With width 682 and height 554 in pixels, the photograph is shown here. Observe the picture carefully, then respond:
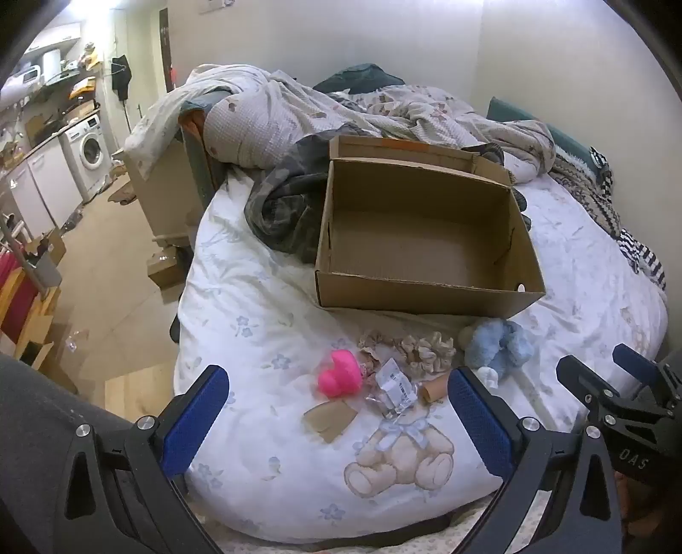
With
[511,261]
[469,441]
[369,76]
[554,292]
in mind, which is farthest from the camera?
[369,76]

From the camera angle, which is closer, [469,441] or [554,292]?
[469,441]

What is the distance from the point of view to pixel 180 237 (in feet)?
3.093

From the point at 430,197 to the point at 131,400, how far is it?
0.857 meters

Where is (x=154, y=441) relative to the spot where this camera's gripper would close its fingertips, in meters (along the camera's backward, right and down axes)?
(0.075, -0.055, 0.011)

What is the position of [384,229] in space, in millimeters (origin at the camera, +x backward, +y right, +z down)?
(-409, 74, -96)

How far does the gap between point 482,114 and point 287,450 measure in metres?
2.080

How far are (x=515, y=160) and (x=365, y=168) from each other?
2.383 feet

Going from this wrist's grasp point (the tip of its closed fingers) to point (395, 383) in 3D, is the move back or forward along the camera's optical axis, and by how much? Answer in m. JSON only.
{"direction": "forward", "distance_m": 0.121}

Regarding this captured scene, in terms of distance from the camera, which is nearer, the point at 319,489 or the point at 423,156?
the point at 319,489

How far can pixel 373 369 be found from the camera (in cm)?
27.8

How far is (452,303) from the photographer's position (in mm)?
294

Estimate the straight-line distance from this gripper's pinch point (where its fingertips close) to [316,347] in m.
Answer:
0.173

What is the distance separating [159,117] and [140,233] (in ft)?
2.989

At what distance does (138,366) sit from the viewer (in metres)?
0.729

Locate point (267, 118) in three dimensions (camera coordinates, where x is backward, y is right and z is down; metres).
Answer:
(-0.495, -0.163, -0.395)

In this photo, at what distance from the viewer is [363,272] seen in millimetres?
371

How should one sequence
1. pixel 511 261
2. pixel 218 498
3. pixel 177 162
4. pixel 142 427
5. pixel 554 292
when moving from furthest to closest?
pixel 177 162 > pixel 554 292 > pixel 511 261 > pixel 218 498 > pixel 142 427

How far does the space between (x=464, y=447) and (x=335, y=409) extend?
14.9 centimetres

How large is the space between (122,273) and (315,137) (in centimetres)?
118.7

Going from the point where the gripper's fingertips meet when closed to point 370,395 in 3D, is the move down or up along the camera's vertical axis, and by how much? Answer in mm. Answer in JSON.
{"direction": "down", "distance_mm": 76}

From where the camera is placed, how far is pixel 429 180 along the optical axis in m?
0.345

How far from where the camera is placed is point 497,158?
392 millimetres

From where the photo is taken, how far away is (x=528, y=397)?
250mm

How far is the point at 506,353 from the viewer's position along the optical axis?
260mm

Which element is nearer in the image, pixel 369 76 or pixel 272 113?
pixel 272 113

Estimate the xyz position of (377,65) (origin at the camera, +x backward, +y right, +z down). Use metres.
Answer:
(-1.193, 0.250, -1.412)
